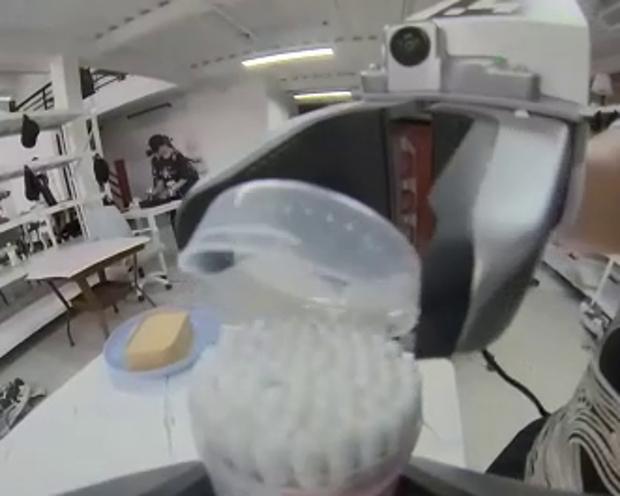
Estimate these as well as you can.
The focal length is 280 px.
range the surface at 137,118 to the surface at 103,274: 4.72 m
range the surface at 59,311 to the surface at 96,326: 0.42 m
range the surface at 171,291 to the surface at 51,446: 2.56 m
